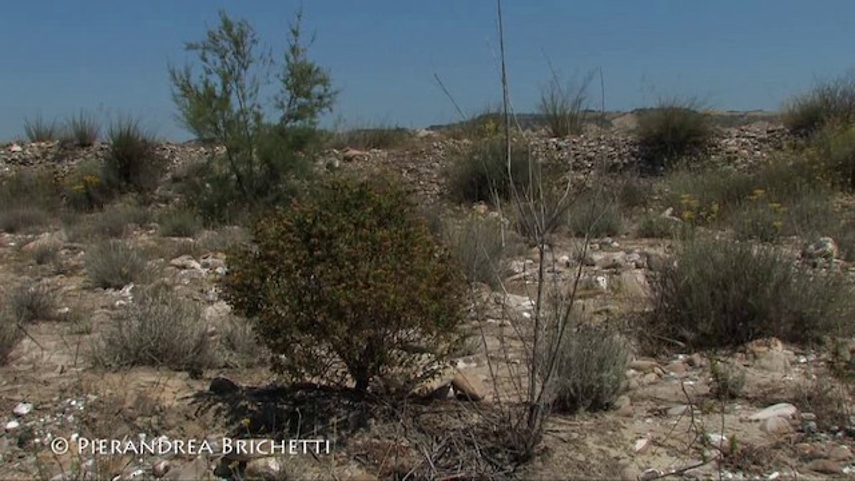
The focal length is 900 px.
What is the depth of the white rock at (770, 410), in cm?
414.5
